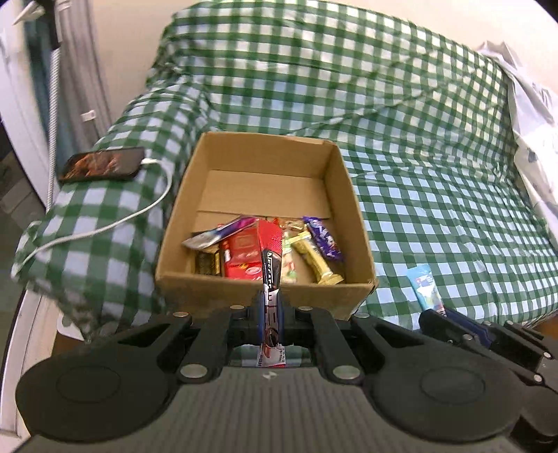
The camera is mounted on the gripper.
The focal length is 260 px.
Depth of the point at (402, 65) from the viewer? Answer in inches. 23.3 in
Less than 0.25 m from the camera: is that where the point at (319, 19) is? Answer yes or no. no
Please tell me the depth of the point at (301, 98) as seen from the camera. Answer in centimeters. 67.4 cm
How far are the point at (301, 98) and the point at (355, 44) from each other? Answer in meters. 0.241 m
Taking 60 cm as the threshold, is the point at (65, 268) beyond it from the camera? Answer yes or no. no
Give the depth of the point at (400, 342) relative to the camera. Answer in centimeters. 7.4 cm
